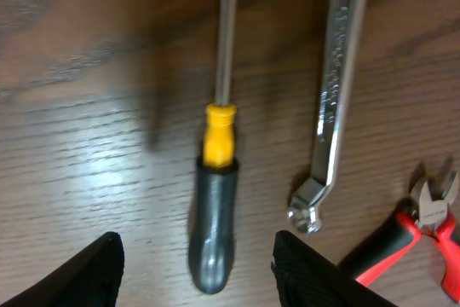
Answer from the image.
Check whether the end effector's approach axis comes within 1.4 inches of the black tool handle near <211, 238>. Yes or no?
Yes.
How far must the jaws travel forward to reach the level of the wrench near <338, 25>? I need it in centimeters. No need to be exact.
Looks like 3 centimeters.
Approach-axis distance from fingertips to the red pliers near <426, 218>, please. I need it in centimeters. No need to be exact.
Roughly 4 centimeters.
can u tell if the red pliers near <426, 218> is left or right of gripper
The red pliers near <426, 218>? right.
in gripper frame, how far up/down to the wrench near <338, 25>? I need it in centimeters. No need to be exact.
Shift 7 centimeters up.
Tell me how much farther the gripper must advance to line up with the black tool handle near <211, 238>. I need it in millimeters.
Still 24 millimeters.
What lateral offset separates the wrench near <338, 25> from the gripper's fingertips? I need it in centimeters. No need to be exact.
5 centimeters to the right.
